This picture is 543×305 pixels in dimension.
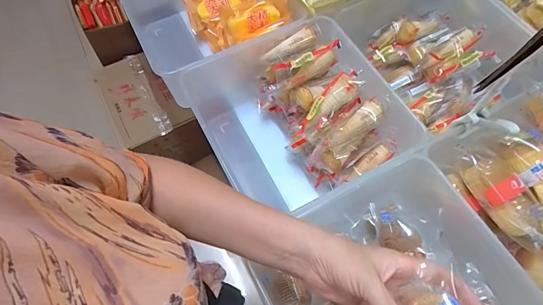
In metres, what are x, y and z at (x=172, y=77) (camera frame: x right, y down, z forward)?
(-0.166, -0.126, 0.584)

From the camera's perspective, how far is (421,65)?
0.713 m

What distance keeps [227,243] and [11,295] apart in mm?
216

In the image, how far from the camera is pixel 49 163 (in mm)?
235

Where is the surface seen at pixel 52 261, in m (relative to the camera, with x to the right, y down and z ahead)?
(-0.132, 0.065, 0.207)

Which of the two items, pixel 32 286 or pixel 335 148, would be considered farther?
pixel 335 148

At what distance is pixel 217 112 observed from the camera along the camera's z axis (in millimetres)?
714

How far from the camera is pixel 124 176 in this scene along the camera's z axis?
1.078ft

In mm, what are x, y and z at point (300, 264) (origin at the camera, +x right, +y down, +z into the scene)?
(28, 109, 345)

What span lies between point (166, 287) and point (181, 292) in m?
0.016

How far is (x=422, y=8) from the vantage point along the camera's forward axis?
2.603 ft

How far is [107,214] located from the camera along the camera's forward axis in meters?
0.246

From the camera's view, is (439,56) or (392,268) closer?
(392,268)

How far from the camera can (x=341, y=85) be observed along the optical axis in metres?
0.563

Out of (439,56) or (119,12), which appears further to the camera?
(119,12)

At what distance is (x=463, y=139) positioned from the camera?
559mm

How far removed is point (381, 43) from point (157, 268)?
0.671 meters

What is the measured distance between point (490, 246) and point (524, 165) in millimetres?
125

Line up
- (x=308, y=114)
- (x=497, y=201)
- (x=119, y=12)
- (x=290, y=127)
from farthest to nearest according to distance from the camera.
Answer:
1. (x=119, y=12)
2. (x=290, y=127)
3. (x=308, y=114)
4. (x=497, y=201)

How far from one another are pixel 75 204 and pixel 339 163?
1.371 feet

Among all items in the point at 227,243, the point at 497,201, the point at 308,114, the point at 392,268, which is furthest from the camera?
the point at 308,114

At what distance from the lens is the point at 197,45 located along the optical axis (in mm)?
799

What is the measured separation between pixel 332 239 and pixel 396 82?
511 mm
